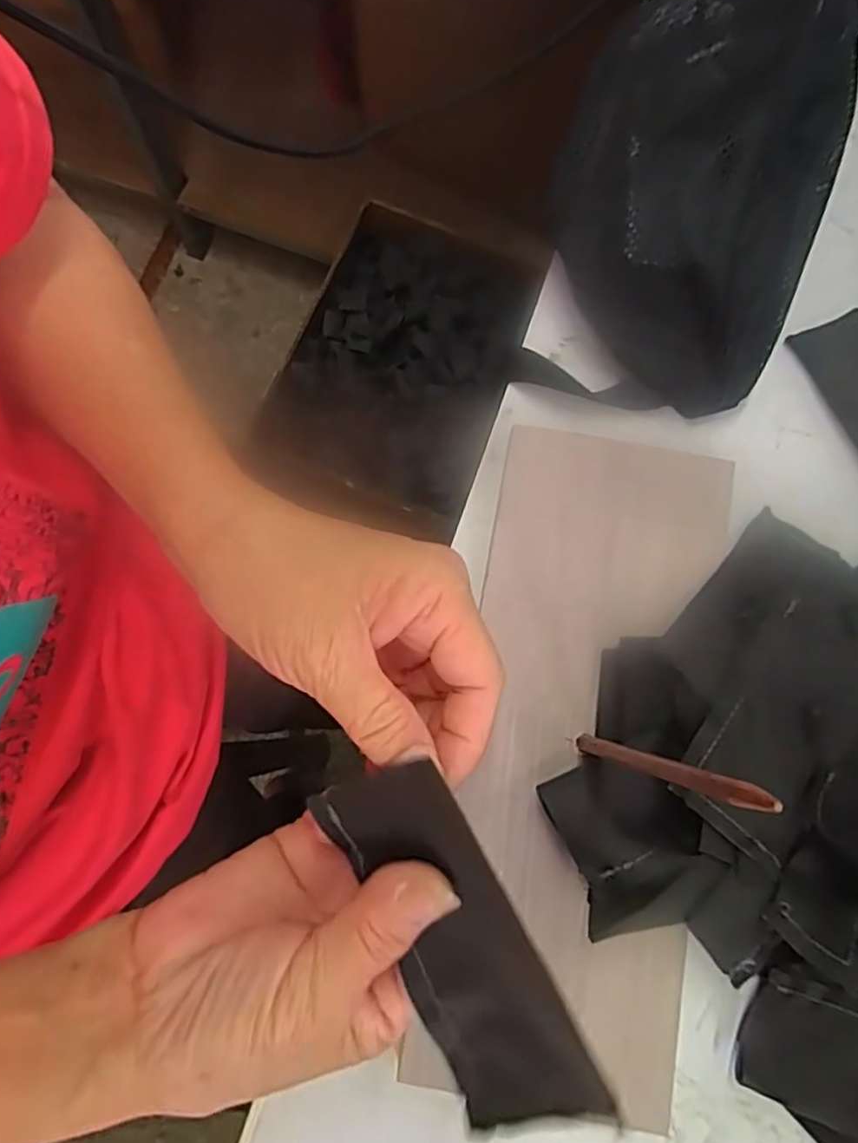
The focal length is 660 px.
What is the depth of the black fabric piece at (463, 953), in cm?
19.6
